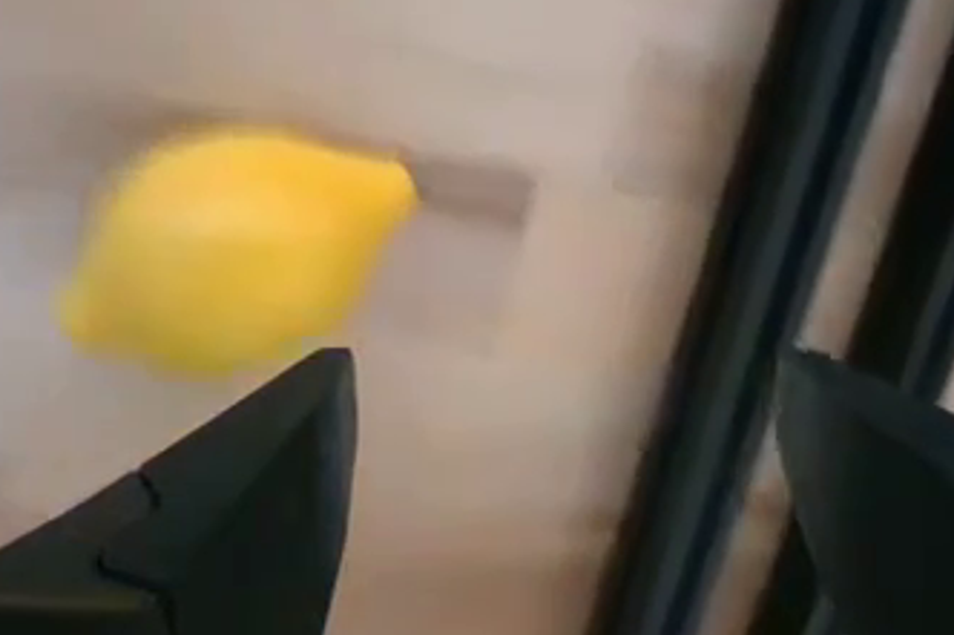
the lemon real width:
5 centimetres
